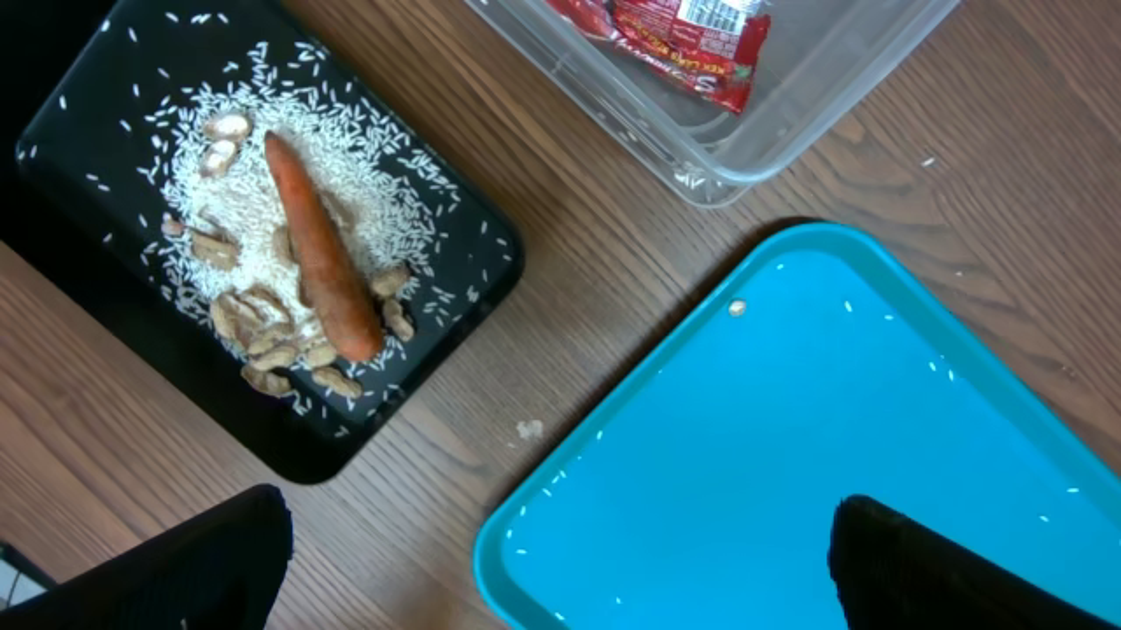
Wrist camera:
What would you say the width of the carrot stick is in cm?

2.3

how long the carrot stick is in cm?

13.2

